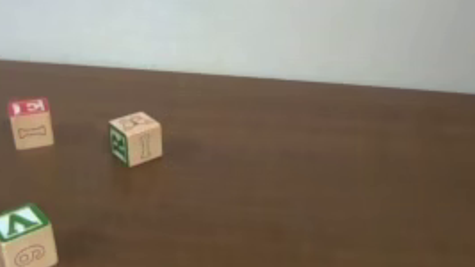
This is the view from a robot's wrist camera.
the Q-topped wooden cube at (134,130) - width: 3.8 centimeters.
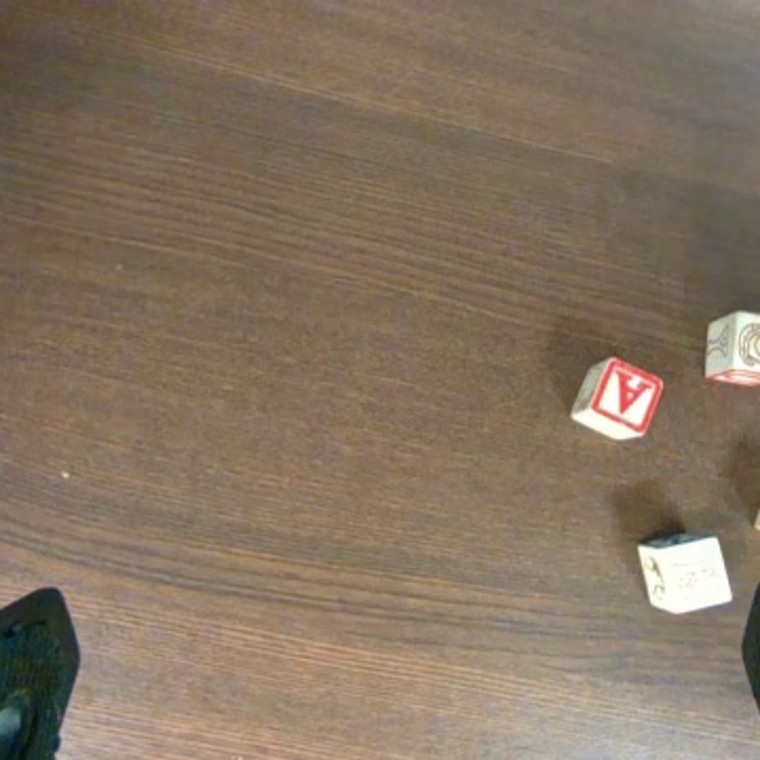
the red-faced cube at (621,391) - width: 3.7 centimeters.
